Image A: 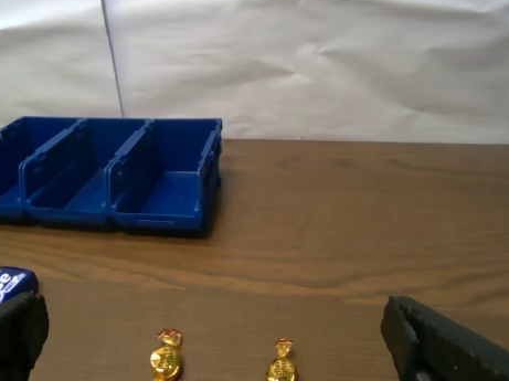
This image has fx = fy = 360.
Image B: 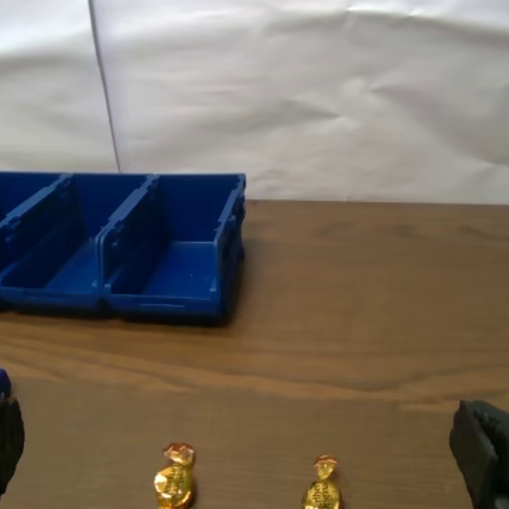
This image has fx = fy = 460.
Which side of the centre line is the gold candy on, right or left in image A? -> left
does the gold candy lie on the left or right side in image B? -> left
